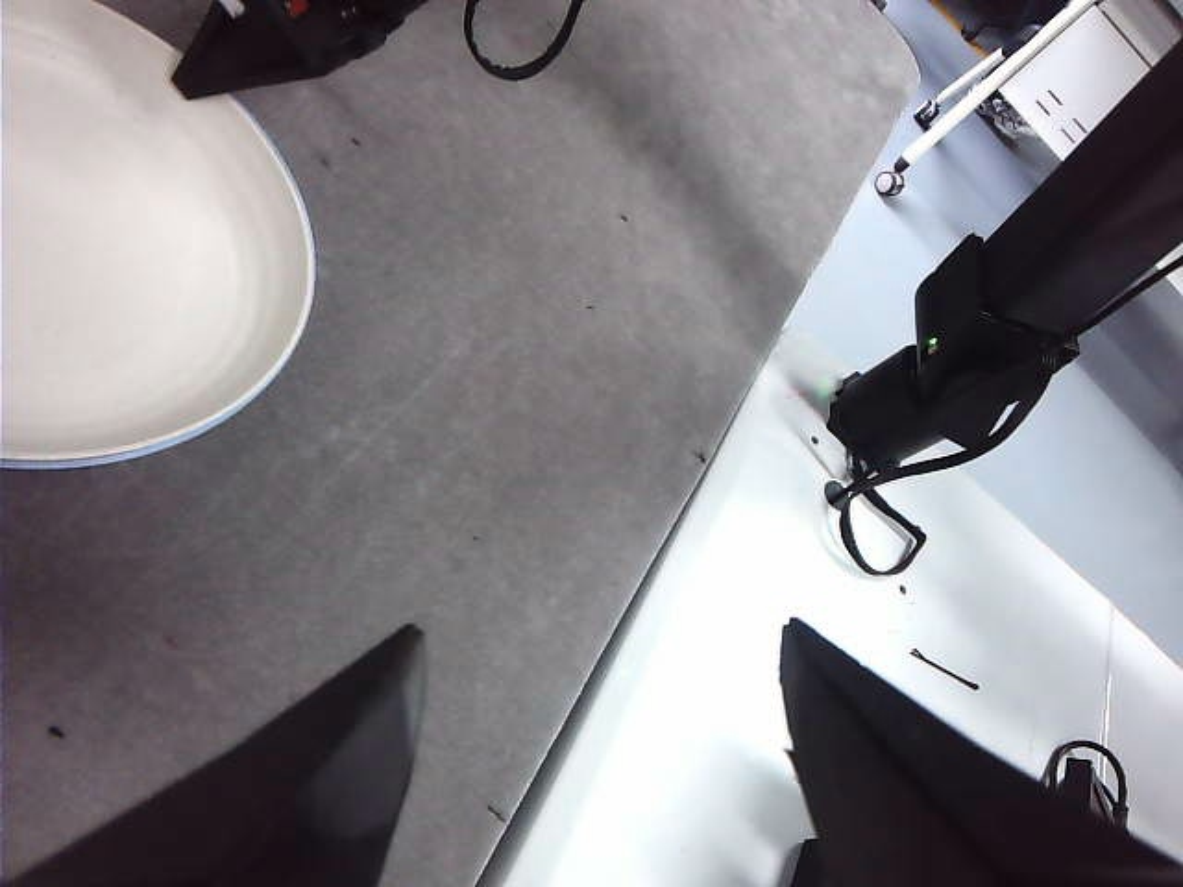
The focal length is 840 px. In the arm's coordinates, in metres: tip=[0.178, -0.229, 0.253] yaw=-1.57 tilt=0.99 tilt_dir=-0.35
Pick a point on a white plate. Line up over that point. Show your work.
White plate: pixel (109, 243)
Where the gripper would land: (311, 830)
Error right in the picture: about -0.117 m
Error up in the picture: about 0.200 m
Picture right, in the arm's axes = (cos(yaw), sin(yaw)) = (cos(-1.57), sin(-1.57)) = (0.001, -1.000)
Picture up, in the arm's axes = (-sin(yaw), cos(yaw)) = (1.000, 0.001)
Move = error right * picture right + error up * picture up = -0.117 * (0.001, -1.000) + 0.200 * (1.000, 0.001) = (0.200, 0.117) m
Target = tip + move = (0.178, -0.229) + (0.200, 0.117) = (0.378, -0.112) m
Length of the move = sqrt(0.200^2 + 0.117^2) = 0.232 m
Lined up to begin with (within 0.02 m)? 0.232 >= 0.02, so no
